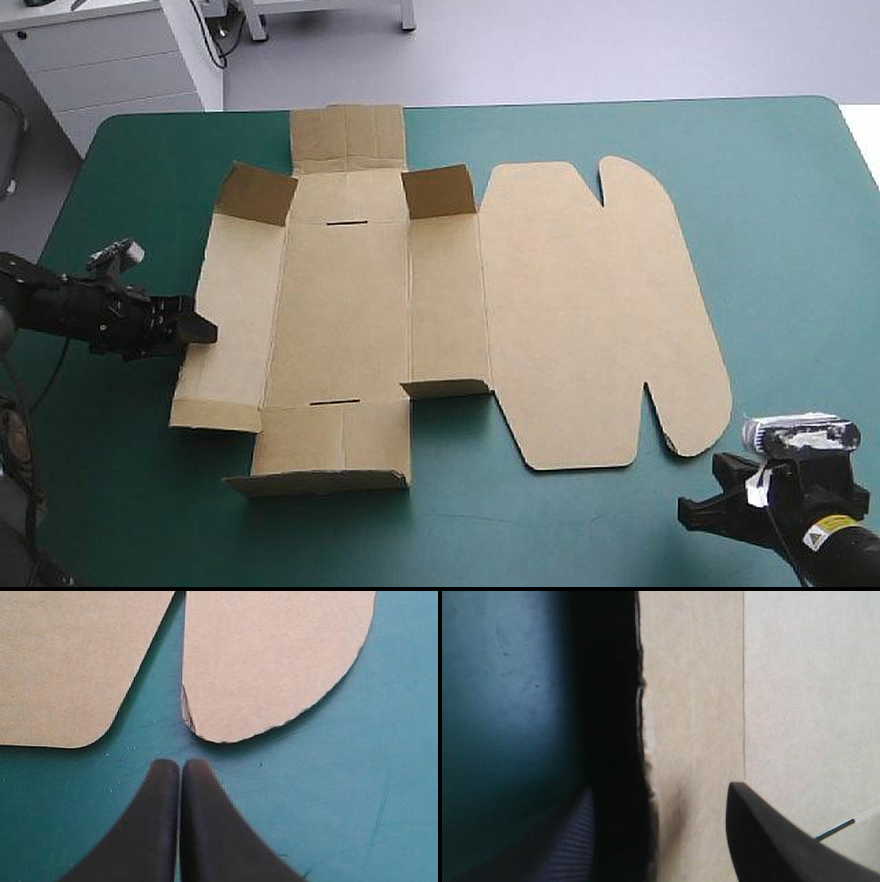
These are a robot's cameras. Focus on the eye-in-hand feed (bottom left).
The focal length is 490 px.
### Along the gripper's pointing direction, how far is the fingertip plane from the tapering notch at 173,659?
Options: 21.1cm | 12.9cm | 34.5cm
12.9cm

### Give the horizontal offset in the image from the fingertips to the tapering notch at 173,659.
Left by 0.2cm

